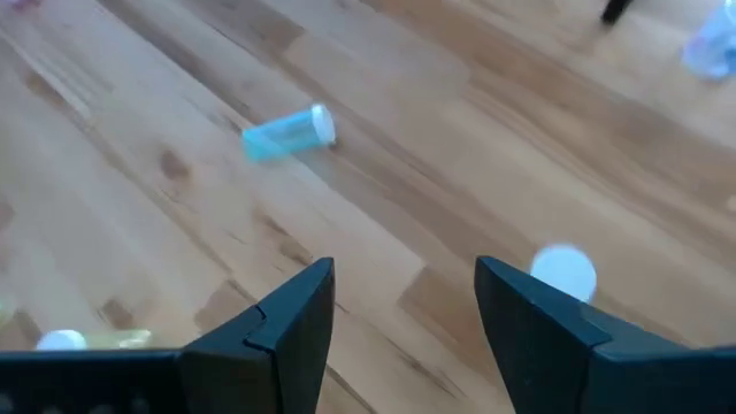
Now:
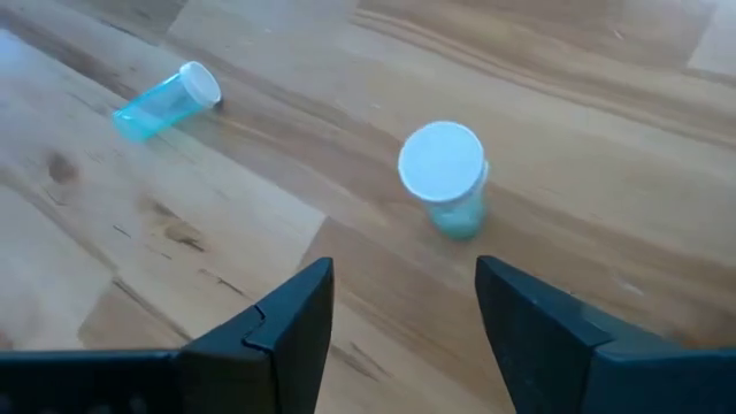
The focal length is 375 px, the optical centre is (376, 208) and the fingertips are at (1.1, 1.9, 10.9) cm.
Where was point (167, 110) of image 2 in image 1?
[290, 141]
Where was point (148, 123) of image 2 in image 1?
[269, 148]
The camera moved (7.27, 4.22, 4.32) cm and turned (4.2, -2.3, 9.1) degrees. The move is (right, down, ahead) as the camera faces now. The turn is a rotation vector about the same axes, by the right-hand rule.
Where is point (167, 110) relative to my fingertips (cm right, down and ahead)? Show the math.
In image 1: (290, 141)
Lens distortion: small
Without the rotation = (290, 141) rotated by (-4.2, 2.3, -9.1) degrees = (299, 182)
Parallax in x = 299 - 167 = 132 px
Pixels from centre = 299 - 376 = -77 px
Depth = (focal length · move right - pixels from centre · move ahead) / parallax = (375 · 7.27 - (-77) · 4.32) / 132 = (2726.25 - (-332.64)) / 132 = 3058.89 / 132 = 23.2 cm
Right of the camera ≈ -13.1 cm
Down from the camera ≈ -6.1 cm
Offset = (right, down, depth) - fingertips = (-13.1, -6.1, 23.2) - (1.1, 1.9, 10.9) = (-14.2, -8.0, 12.3) cm
If I closed now, would that point be between the fingertips? no
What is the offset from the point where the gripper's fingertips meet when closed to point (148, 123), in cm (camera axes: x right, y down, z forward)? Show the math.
In image 1: (269, 148)
Lens distortion: small
Without the rotation = (269, 148) rotated by (-4.2, 2.3, -9.1) degrees = (280, 192)
Parallax in x = 280 - 148 = 132 px
Pixels from centre = 280 - 376 = -96 px
Depth = (focal length · move right - pixels from centre · move ahead) / parallax = (375 · 7.27 - (-96) · 4.32) / 132 = (2726.25 - (-414.72)) / 132 = 3140.97 / 132 = 23.8 cm
Right of the camera = (x - centre x) · depth / focal length = (148 - 376) · 23.8 / 375 = -14.5 cm
Down from the camera = (y - centre y) · depth / focal length = (123 - 208) · 23.8 / 375 = -5.4 cm
Offset = (right, down, depth) - fingertips = (-14.5, -5.4, 23.8) - (1.1, 1.9, 10.9) = (-15.6, -7.3, 12.9) cm
If I closed now, would that point be between the fingertips? no
